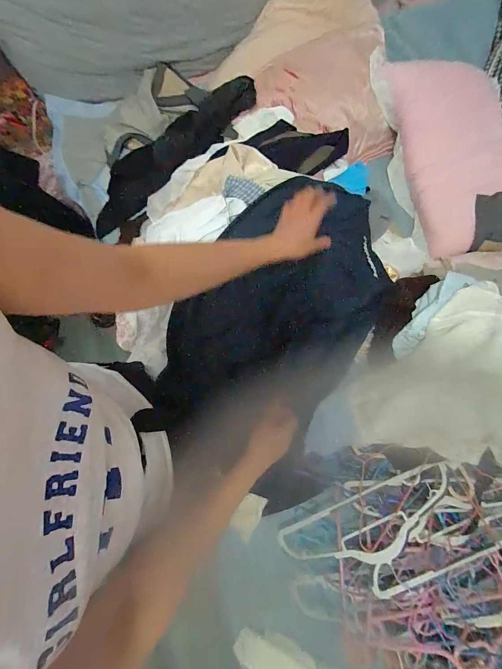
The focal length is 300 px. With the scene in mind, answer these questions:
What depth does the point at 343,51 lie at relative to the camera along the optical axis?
896 mm

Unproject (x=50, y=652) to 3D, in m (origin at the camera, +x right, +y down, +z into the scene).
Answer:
(-0.129, 0.206, 0.215)

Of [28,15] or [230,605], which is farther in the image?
[28,15]

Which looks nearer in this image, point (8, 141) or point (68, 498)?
point (68, 498)

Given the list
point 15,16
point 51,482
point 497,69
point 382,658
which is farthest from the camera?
point 497,69

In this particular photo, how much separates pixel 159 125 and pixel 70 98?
1.212 feet

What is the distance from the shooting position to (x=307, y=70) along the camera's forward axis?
3.075 feet

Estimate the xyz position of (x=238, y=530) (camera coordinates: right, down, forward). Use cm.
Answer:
(-2.3, 45.5, 72.6)

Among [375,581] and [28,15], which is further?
[28,15]

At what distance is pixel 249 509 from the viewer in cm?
72.8

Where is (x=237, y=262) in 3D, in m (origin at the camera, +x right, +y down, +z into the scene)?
(-0.016, -0.114, 0.447)

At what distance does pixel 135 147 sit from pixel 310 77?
626mm

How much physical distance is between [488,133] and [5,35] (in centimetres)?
153.1

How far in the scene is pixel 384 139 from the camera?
3.120 feet

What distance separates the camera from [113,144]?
3.180 ft

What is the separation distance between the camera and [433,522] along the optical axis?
66.7cm

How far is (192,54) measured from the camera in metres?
1.040

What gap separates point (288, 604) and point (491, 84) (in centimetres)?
168.7

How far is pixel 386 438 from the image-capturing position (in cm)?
67.0

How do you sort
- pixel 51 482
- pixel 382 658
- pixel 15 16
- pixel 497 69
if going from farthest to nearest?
1. pixel 497 69
2. pixel 15 16
3. pixel 382 658
4. pixel 51 482

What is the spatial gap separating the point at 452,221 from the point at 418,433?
71.0 cm

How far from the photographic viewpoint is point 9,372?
0.677 ft

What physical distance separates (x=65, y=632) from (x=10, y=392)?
16.6 centimetres
